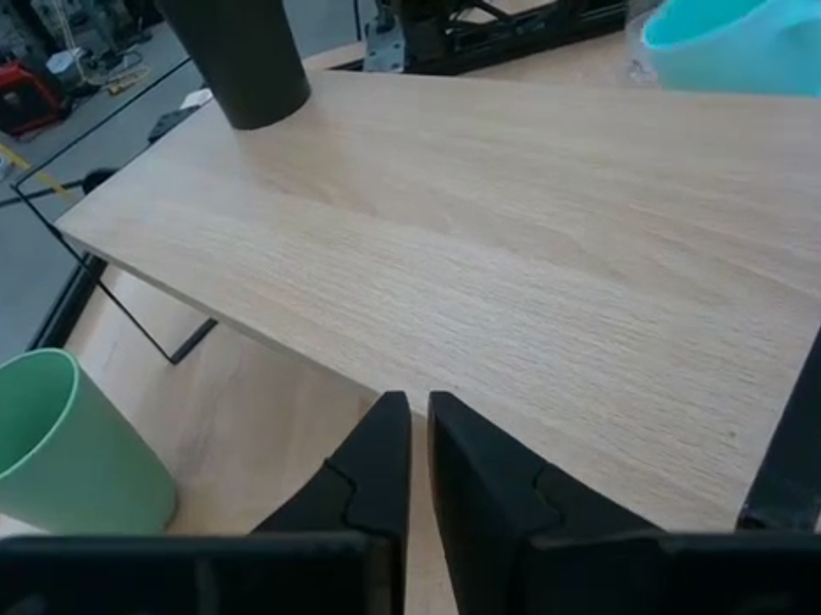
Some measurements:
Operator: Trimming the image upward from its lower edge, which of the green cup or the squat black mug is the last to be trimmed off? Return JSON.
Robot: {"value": "the squat black mug"}
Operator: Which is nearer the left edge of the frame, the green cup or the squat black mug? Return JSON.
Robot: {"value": "the green cup"}
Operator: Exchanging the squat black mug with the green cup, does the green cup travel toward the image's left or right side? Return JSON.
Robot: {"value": "right"}
